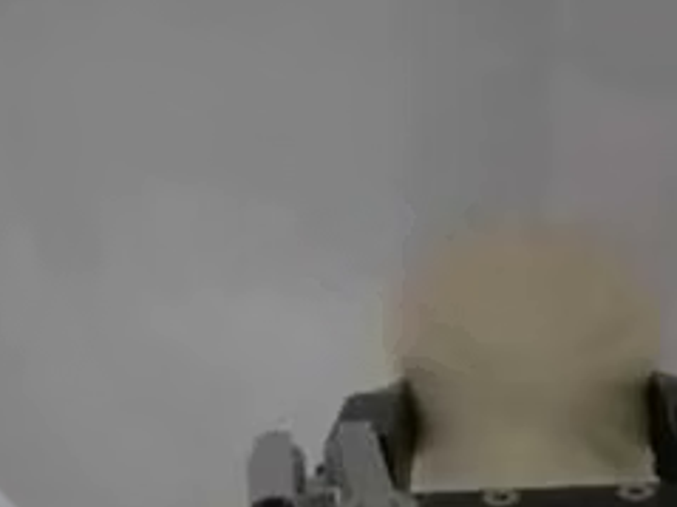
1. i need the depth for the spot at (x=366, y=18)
23.8 centimetres
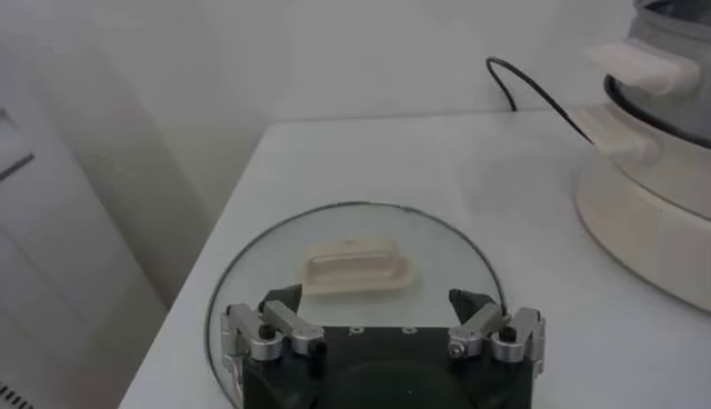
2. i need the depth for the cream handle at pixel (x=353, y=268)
33.3 centimetres
